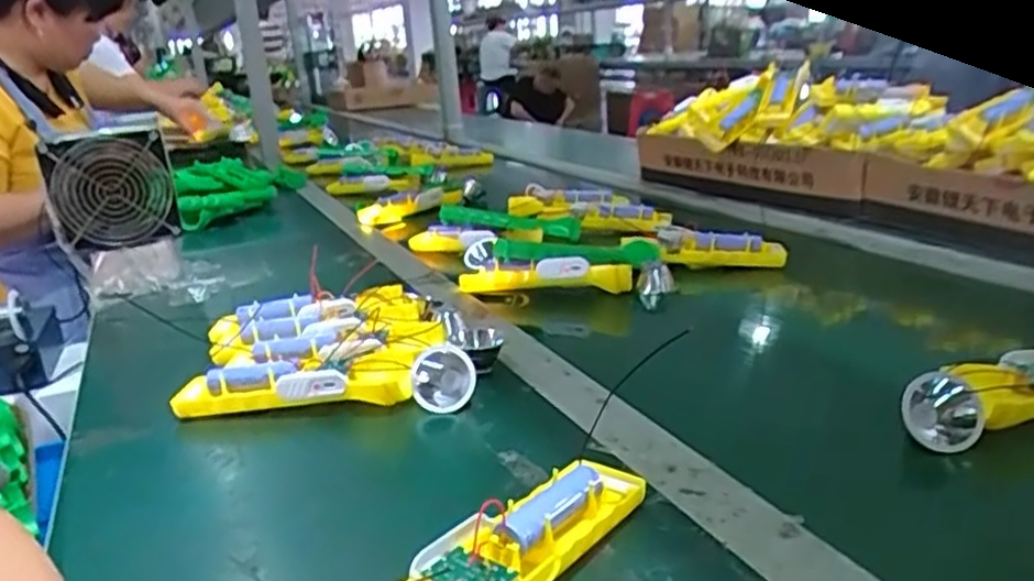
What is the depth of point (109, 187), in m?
0.809
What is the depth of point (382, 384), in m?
0.520
